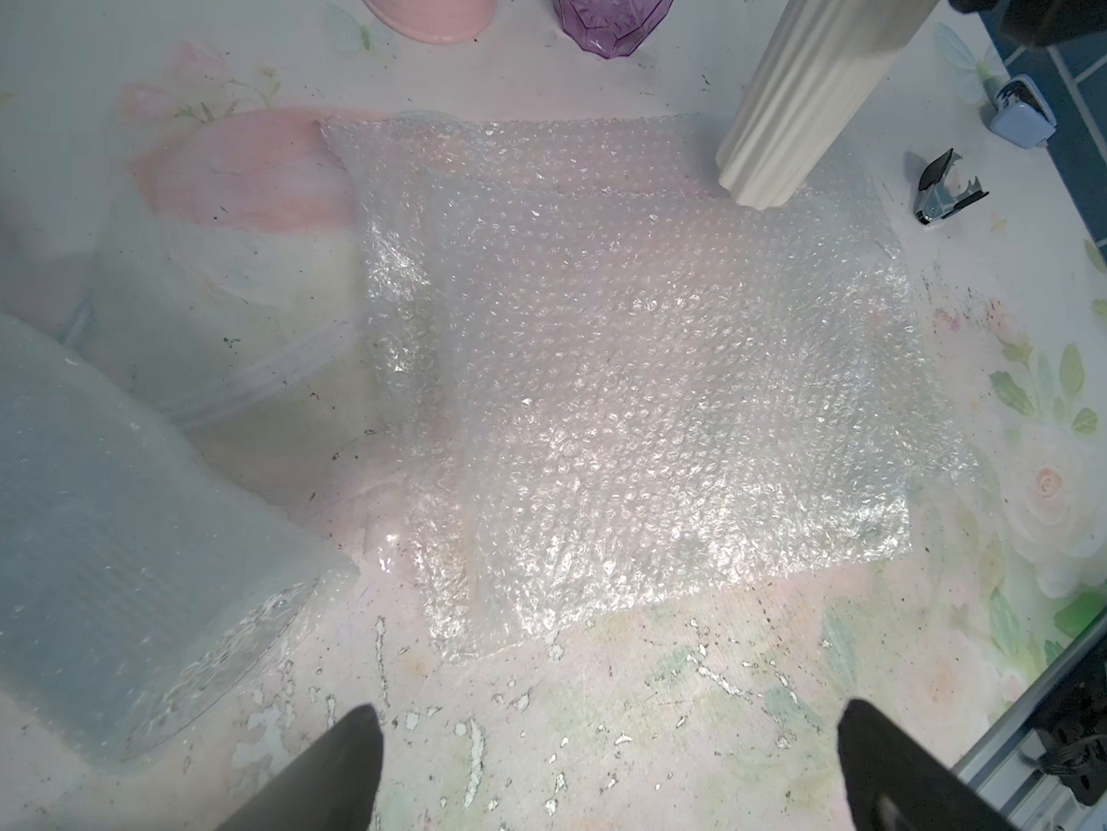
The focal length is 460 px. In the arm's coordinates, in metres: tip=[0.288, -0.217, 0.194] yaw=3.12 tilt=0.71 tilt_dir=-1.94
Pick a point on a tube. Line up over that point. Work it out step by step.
Tube: pixel (104, 518)
Going straight down, the gripper lands at: (522, 599)
Offset right in the picture ~ -0.151 m
Offset up in the picture ~ 0.039 m
Picture right, in the arm's axes = (cos(yaw), sin(yaw)) = (cos(3.12), sin(3.12)) = (-1.000, 0.022)
Picture up, in the arm's axes = (-sin(yaw), cos(yaw)) = (-0.022, -1.000)
Move = offset right * picture right + offset up * picture up = -0.151 * (-1.000, 0.022) + 0.039 * (-0.022, -1.000) = (0.150, -0.042) m
New position = tip + move = (0.288, -0.217) + (0.150, -0.042) = (0.438, -0.259) m
Length of the move = sqrt(0.150**2 + (-0.042)**2) = 0.156 m
Already lined up (within 0.02 m)? 0.156 >= 0.02, so no
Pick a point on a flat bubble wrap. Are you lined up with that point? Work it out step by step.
Flat bubble wrap: pixel (643, 389)
Going straight down, the gripper lands at: (522, 599)
Offset right in the picture ~ 0.073 m
Offset up in the picture ~ 0.120 m
Picture right, in the arm's axes = (cos(yaw), sin(yaw)) = (cos(3.12), sin(3.12)) = (-1.000, 0.022)
Picture up, in the arm's axes = (-sin(yaw), cos(yaw)) = (-0.022, -1.000)
Move = offset right * picture right + offset up * picture up = 0.073 * (-1.000, 0.022) + 0.120 * (-0.022, -1.000) = (-0.076, -0.118) m
New position = tip + move = (0.288, -0.217) + (-0.076, -0.118) = (0.212, -0.335) m
Length of the move = sqrt((-0.076)**2 + (-0.118)**2) = 0.140 m
Lined up (within 0.02 m)? 0.140 >= 0.02, so no
